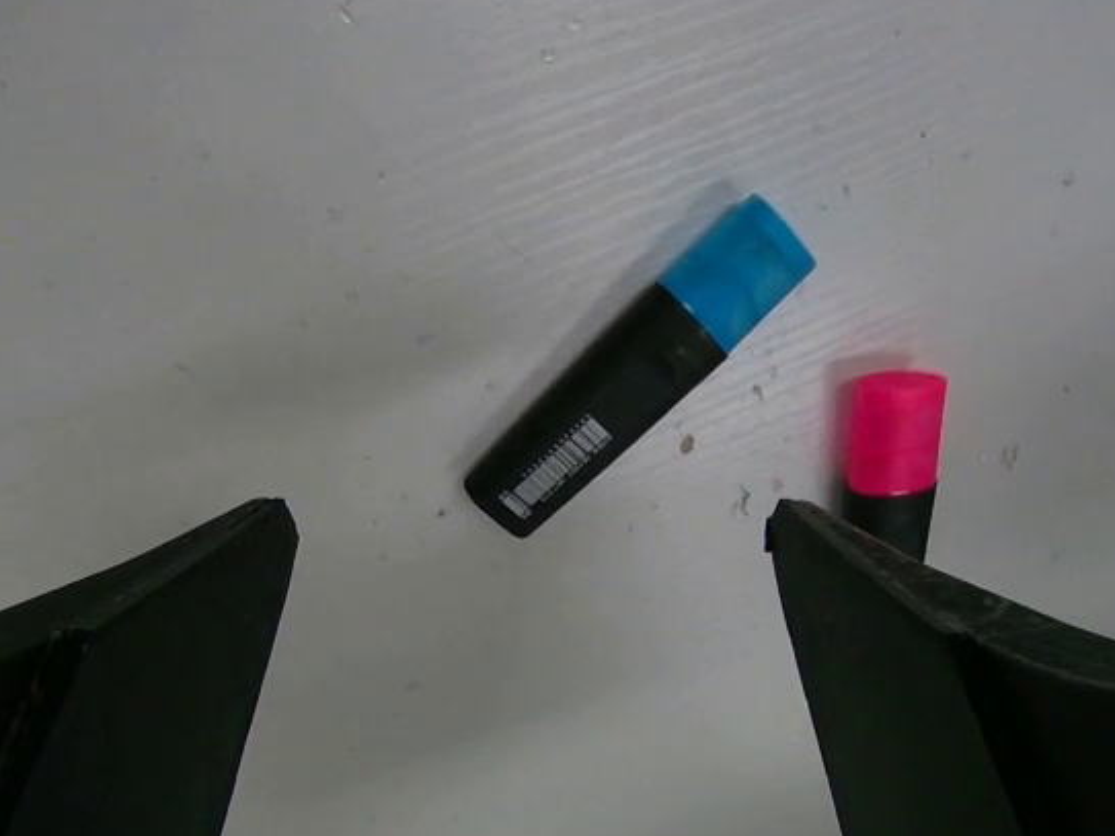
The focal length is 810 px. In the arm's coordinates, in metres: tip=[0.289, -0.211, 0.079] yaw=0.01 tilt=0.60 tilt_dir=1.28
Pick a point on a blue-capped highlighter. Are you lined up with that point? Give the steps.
Blue-capped highlighter: at (686, 323)
Going straight down, the gripper lands at: (490, 413)
Offset right in the picture ≈ 0.047 m
Offset up in the picture ≈ 0.025 m
Picture right, in the arm's axes = (cos(yaw), sin(yaw)) = (cos(0.01), sin(0.01)) = (1.000, 0.010)
Picture up, in the arm's axes = (-sin(yaw), cos(yaw)) = (-0.010, 1.000)
Move = offset right × picture right + offset up × picture up = 0.047 × (1.000, 0.010) + 0.025 × (-0.010, 1.000) = (0.047, 0.025) m
Target = tip + move = (0.289, -0.211) + (0.047, 0.025) = (0.336, -0.186) m
Distance to move = √(0.047² + 0.025²) = 0.053 m
Lined up (within 0.02 m)? 0.053 ≥ 0.02, so no
